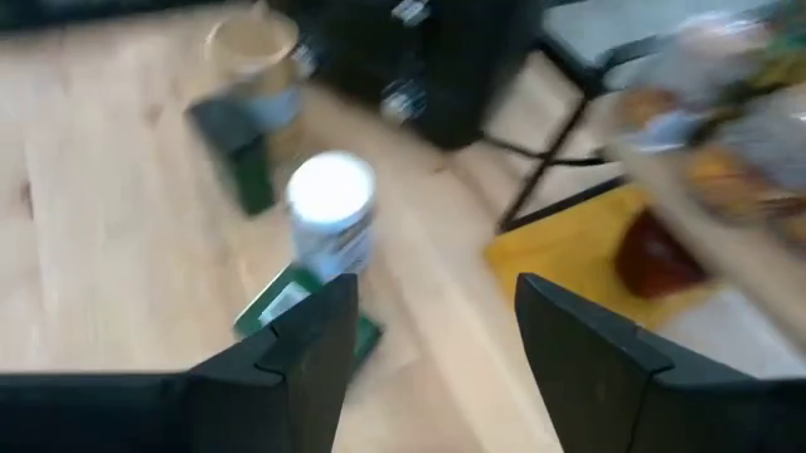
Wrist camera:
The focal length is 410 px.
Estimate how far the white-lidded jar at (334, 206) sits to the left or right of the gripper tips. Use cm. Just the number. Use signs: + is right.
=> -4.7
Advance the TCP 5 cm along its approach direction: would it remain short of the white-lidded jar at (334, 206)?
=> yep
